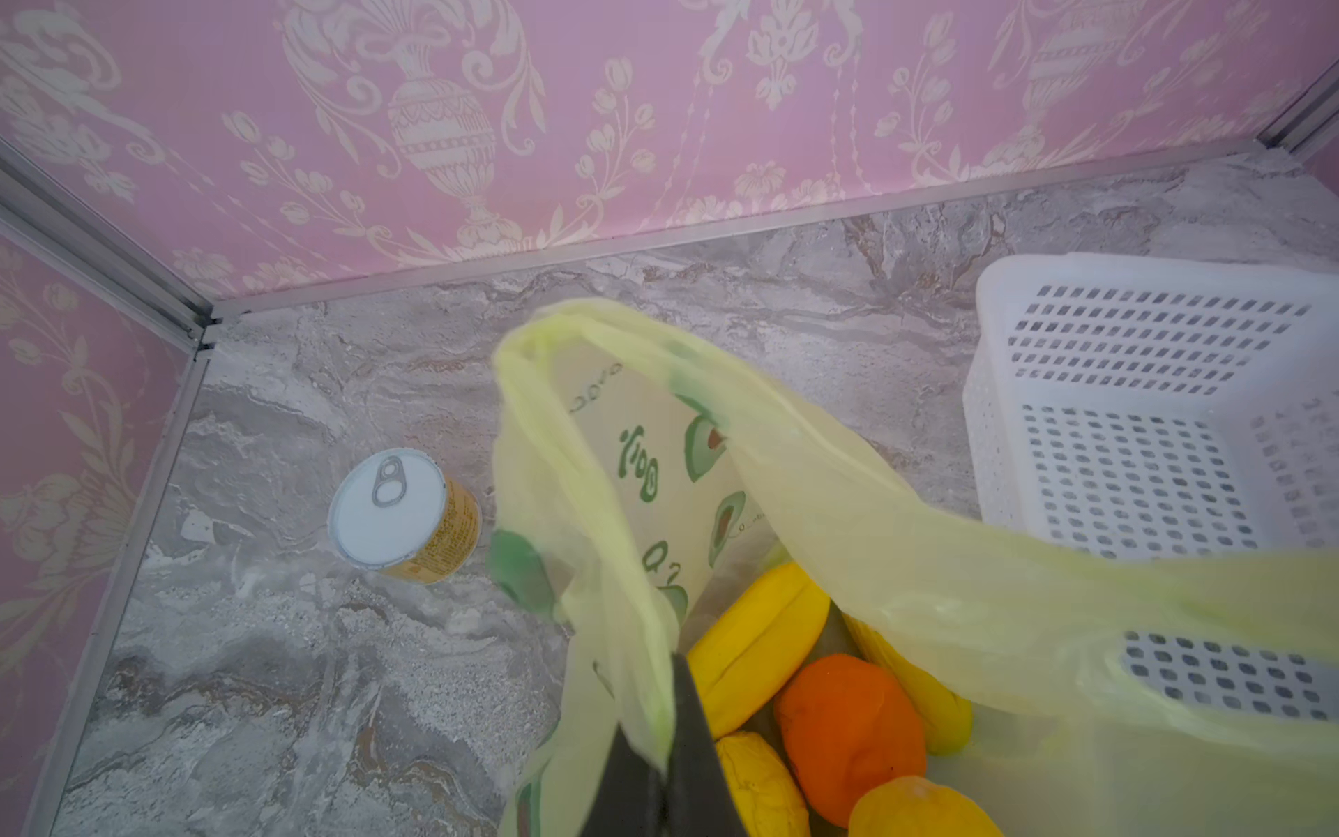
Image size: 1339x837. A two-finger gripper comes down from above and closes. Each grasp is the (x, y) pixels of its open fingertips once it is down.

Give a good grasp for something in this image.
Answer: [[368, 584], [451, 461]]

